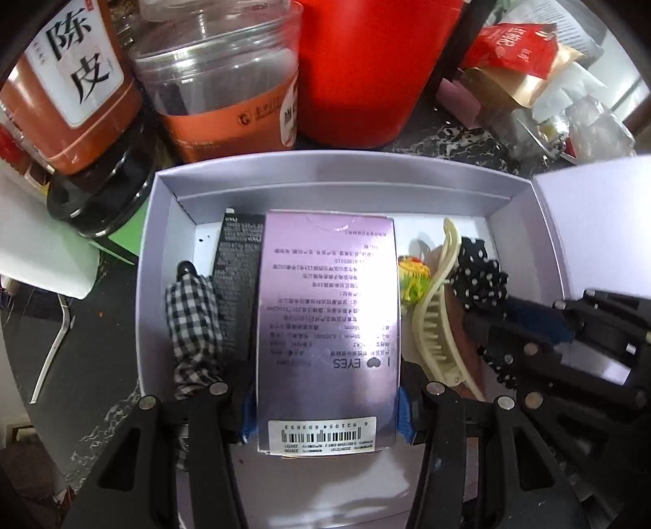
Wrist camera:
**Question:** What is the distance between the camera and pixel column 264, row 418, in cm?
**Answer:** about 7.4 centimetres

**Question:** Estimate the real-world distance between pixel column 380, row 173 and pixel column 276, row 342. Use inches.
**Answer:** about 3.6 inches

